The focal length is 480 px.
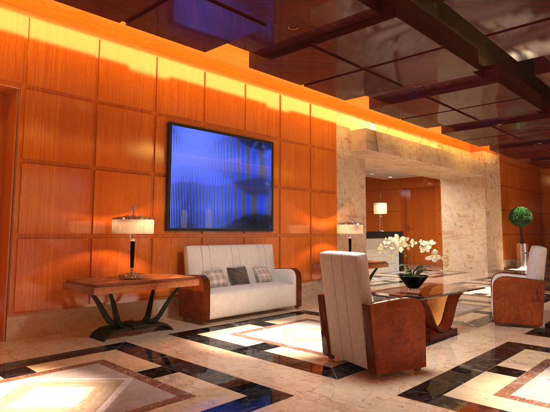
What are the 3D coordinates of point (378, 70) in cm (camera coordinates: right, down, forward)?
(139, -156, 636)

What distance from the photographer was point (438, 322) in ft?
17.4

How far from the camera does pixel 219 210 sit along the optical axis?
22.5 ft

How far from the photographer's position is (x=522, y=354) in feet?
14.5

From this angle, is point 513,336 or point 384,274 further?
point 384,274

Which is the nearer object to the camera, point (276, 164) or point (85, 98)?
point (85, 98)

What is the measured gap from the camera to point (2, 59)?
16.2 ft

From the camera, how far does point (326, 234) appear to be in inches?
345

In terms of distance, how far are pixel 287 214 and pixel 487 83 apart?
3.66m

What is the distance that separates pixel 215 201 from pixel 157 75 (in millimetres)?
1904

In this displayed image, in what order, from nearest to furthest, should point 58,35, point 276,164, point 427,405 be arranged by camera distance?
point 427,405
point 58,35
point 276,164

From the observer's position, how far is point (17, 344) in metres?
4.74

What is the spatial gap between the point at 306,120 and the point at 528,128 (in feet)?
16.0

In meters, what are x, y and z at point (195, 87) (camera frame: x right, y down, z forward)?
(-1.12, -1.42, 6.75)

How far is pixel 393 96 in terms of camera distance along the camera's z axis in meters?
7.93

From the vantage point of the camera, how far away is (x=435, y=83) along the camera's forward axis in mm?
7209

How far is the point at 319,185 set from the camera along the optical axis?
8.66 metres

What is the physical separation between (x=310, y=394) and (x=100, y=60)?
4.49 metres

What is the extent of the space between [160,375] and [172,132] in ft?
11.4

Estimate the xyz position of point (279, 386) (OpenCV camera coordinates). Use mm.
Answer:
(29, 1459, 3476)

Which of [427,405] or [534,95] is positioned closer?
[427,405]

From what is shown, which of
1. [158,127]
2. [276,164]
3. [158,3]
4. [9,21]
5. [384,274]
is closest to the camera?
[158,3]

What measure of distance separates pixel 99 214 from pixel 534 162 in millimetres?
13496
